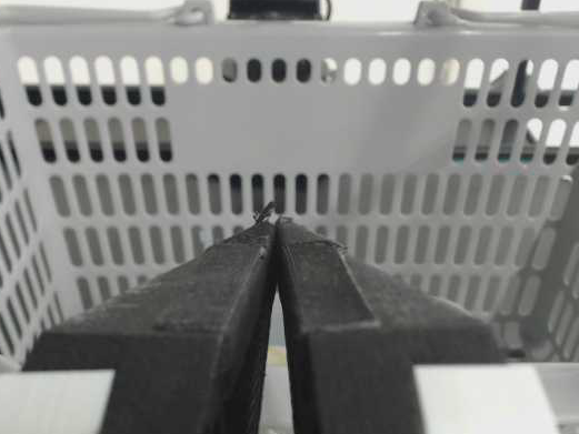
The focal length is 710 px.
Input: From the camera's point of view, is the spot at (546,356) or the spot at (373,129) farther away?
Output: spot at (546,356)
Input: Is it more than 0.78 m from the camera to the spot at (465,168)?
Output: no
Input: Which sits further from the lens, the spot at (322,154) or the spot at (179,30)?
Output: spot at (322,154)
